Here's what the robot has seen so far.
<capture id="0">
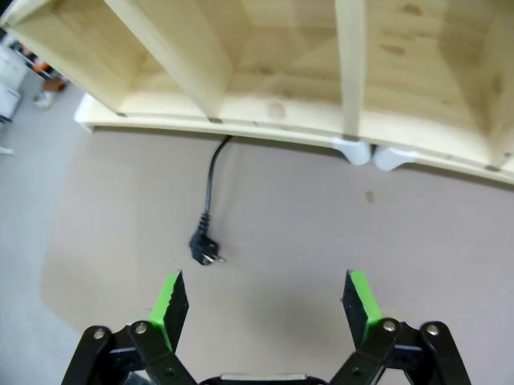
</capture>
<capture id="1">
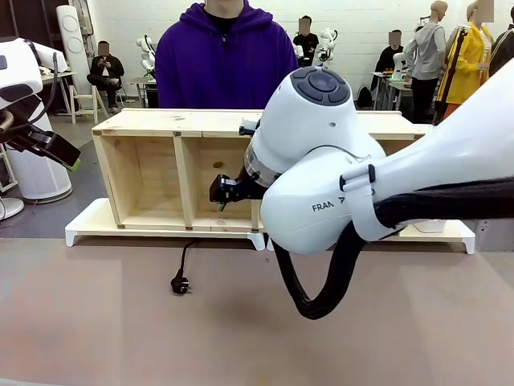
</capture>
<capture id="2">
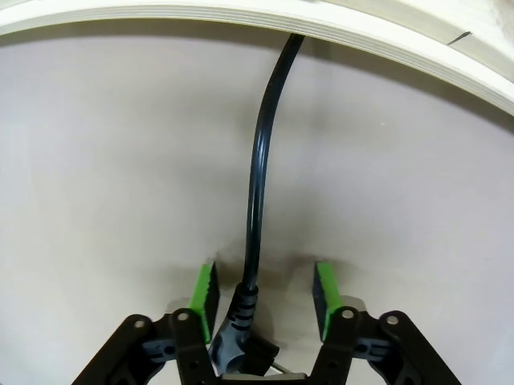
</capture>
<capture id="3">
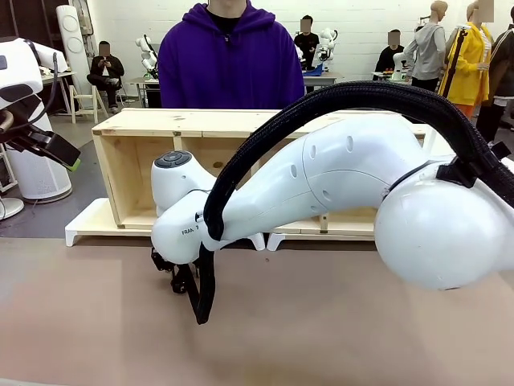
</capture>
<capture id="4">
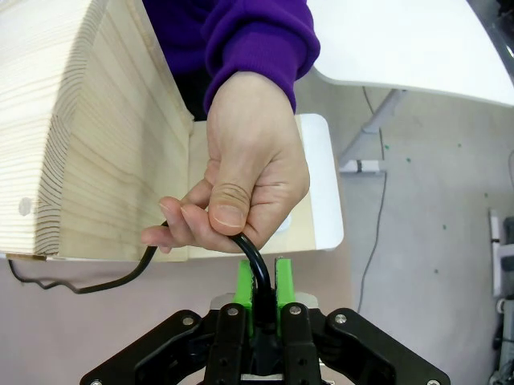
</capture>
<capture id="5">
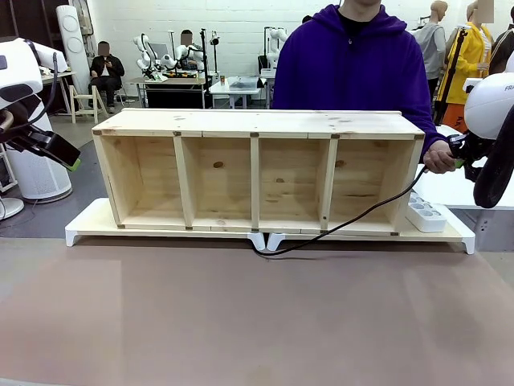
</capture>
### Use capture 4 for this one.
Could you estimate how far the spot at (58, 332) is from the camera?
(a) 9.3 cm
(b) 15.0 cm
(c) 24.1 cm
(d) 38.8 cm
(d)

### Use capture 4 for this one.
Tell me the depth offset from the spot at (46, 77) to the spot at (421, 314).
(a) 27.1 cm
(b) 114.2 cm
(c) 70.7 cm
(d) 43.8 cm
(b)

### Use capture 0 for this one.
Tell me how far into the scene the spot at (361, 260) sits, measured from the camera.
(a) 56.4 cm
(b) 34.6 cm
(b)

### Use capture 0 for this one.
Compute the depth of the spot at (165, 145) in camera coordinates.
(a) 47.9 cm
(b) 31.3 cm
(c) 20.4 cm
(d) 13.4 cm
(a)

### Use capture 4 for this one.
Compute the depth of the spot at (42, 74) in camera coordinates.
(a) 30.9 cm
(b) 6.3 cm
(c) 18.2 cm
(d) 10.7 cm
(d)

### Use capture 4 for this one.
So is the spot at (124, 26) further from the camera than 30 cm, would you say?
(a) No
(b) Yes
(a)

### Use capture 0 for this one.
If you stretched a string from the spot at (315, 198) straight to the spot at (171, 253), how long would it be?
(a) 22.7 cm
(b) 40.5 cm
(a)

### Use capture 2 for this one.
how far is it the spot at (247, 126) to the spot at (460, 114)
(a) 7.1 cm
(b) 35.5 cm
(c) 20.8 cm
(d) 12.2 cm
(d)

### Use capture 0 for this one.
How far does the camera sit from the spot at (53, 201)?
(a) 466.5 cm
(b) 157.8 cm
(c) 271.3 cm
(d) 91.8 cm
(b)

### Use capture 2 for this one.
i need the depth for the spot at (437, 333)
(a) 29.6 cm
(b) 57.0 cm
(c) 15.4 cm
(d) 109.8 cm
(c)

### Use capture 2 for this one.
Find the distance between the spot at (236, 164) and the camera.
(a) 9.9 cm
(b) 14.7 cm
(b)

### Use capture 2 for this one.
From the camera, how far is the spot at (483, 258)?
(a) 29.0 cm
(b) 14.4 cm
(b)

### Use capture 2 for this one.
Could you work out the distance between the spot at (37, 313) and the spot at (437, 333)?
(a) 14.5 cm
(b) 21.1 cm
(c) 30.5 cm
(c)

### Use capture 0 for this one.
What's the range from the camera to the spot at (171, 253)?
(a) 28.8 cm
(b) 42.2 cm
(b)

